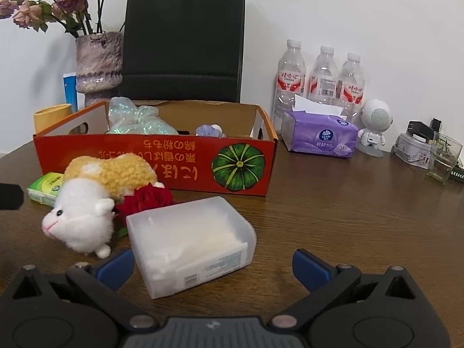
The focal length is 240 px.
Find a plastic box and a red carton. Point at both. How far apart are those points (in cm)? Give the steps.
Plastic box: pixel (191, 241), depth ≈ 16.4 cm
Red carton: pixel (155, 161), depth ≈ 27.6 cm
Gap in the image plane ≈ 8.7 cm
Depth gap = 27.6 − 16.4 = 11.2 cm
Total distance = √(gap in the image plane² + depth gap²) = √(8.7² + 11.2²) = 14.2 cm
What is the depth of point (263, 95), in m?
0.553
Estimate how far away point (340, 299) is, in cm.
6.8
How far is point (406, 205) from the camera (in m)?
0.290
